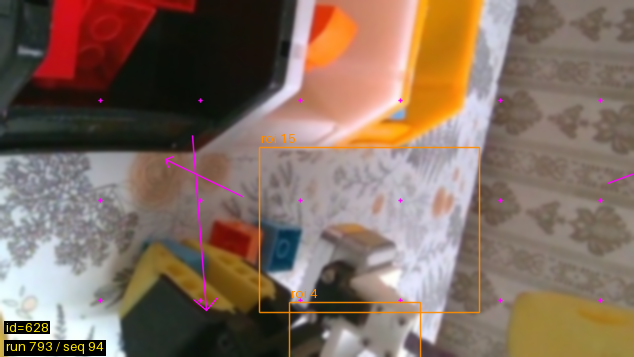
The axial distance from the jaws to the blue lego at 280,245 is 22.0 centimeters.
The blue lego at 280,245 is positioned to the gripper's right.
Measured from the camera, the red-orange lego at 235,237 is 32.0 centimeters away.
